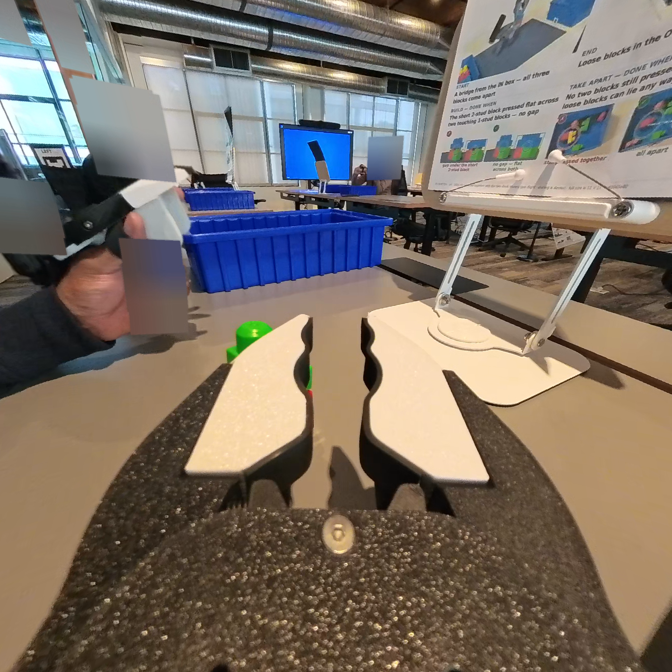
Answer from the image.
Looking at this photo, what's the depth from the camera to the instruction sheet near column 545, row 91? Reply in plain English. It's roughly 273mm from the lens.
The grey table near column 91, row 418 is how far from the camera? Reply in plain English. Approximately 240mm.
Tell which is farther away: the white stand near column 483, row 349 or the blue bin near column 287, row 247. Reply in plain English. It would be the blue bin.
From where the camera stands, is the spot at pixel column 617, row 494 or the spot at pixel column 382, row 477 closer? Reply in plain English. It looks like the spot at pixel column 382, row 477 is nearer.
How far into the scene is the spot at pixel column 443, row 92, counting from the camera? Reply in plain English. Approximately 372mm.
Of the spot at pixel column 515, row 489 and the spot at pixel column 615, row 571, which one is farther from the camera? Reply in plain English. The spot at pixel column 615, row 571, it's more distant.
